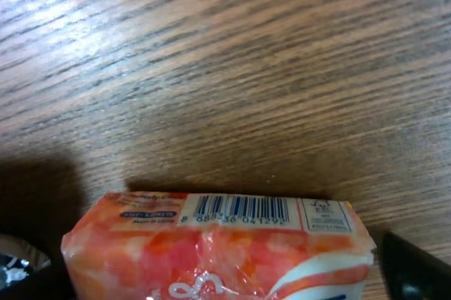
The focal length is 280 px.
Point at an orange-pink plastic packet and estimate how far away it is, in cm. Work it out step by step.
Location: (220, 248)
Edge pixels: (61, 245), (374, 245)
Apparent size = 374 - 61 = 313 px
Actual size ≈ 7.4 cm
Distance from the camera = focal length × actual size / apparent size = 280 × 7.4 / 313 = 6.6 cm
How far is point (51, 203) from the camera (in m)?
0.096
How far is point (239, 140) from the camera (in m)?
0.082
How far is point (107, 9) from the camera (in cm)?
6.9
